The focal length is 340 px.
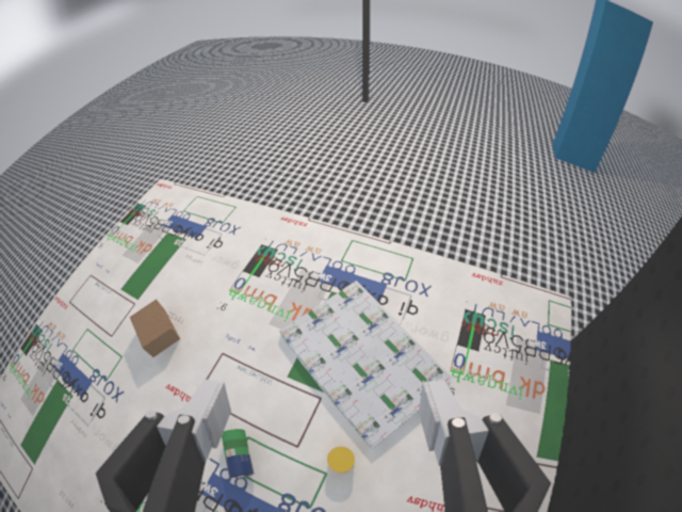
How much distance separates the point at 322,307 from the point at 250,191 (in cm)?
151.2

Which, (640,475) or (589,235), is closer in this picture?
(640,475)

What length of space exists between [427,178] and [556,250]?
84.5 cm

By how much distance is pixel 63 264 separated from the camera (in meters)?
1.562

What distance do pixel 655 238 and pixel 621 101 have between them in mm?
945

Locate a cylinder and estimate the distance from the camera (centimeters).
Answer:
[341, 459], 35.8 centimeters

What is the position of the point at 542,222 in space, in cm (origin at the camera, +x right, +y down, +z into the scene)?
(114.2, -19.0, 166.9)

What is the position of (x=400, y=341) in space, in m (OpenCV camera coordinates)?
(0.085, 0.123, 0.469)

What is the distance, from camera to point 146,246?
24.29 inches

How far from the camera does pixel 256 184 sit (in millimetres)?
1911

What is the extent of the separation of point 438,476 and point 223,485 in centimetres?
27.8

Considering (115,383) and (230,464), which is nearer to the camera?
(230,464)

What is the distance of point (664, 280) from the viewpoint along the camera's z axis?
336 mm

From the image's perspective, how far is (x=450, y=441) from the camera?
0.101 meters

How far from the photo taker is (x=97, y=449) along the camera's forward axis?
360mm

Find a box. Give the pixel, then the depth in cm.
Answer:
(153, 329), 45.8 cm

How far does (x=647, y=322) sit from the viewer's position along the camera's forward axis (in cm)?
35.6

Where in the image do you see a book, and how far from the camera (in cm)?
[363,362], 45.1 cm

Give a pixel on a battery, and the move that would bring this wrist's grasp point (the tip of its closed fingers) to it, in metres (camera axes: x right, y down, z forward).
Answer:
(237, 453), offset (-0.120, 0.179, 0.214)

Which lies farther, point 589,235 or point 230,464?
point 589,235

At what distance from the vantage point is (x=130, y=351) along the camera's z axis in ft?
1.543
